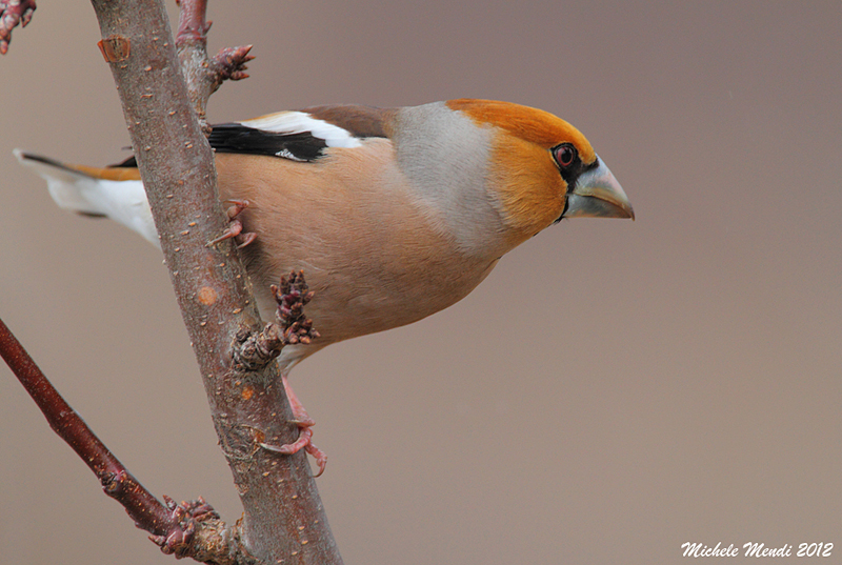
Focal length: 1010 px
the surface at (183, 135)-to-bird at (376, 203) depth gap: 4 centimeters
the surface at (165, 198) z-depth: 22 centimeters
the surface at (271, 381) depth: 23 centimeters
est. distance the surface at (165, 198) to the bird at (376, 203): 6 centimeters
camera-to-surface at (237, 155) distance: 27 centimeters
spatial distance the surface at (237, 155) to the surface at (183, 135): 5 centimeters
